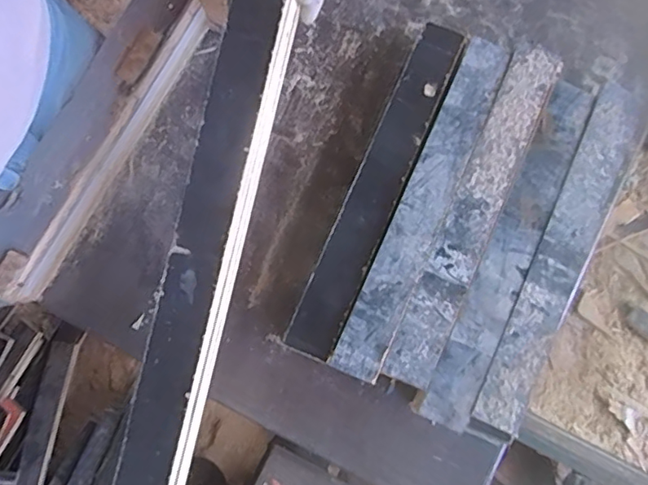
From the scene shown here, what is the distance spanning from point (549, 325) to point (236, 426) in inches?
34.43

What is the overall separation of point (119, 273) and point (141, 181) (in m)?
0.105

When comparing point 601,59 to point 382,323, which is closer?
point 382,323

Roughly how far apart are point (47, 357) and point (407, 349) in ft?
3.469

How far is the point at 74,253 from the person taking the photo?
0.616 metres

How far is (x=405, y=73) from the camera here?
58.9 centimetres

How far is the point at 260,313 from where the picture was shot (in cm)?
60.0

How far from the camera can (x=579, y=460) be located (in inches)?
23.77

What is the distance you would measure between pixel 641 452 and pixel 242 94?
1.909 feet

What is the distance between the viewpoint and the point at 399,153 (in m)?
0.571

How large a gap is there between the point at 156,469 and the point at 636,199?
629mm

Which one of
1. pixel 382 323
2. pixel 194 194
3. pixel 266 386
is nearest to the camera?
pixel 194 194

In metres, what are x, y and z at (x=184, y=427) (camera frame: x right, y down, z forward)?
(-0.119, 0.159, 0.478)

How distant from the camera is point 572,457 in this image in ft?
1.994

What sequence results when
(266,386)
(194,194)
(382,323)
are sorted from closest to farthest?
1. (194,194)
2. (382,323)
3. (266,386)

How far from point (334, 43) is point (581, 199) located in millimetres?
336

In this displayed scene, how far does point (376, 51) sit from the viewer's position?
25.85 inches

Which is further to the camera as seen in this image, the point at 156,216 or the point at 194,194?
the point at 156,216

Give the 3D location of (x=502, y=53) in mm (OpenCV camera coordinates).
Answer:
(193, -205, 586)

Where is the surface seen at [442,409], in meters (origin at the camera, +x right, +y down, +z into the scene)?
(0.113, 0.160, 0.519)

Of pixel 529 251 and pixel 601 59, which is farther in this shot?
pixel 601 59

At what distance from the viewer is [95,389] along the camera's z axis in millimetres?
1333

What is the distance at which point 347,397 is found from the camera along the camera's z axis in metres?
0.579
